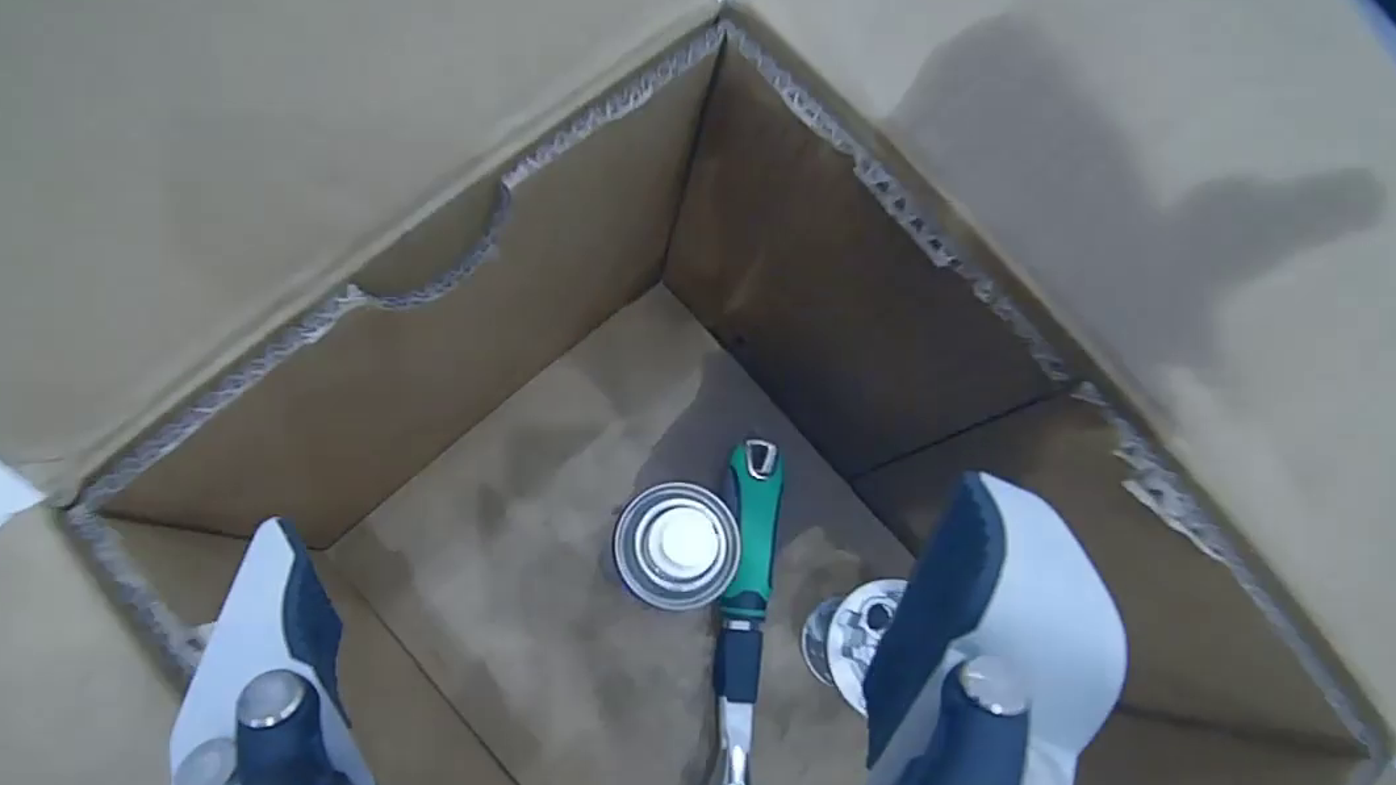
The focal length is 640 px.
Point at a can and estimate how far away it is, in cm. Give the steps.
Pixel: (678, 534)
Edges: (613, 546), (739, 546)
Apparent span = 739 - 613 = 126 px
Real span ~ 5.7 cm
Distance from the camera = focal length * real span / apparent span = 640 * 5.7 / 126 = 29.0 cm
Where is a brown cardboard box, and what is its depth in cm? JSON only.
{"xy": [322, 143], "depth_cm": 14.5}
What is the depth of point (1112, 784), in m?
0.236
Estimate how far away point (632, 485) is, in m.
0.313
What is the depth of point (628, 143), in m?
0.191
